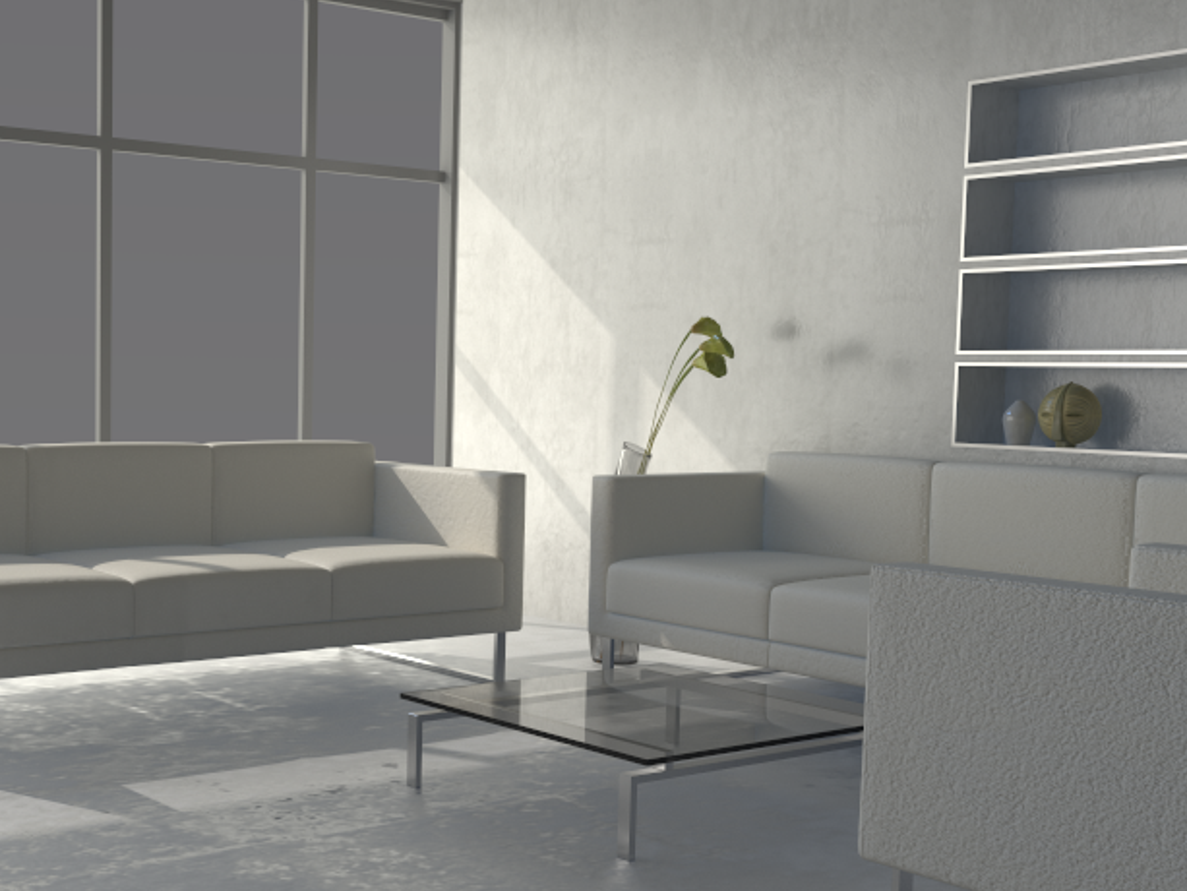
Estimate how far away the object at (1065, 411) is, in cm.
454.1
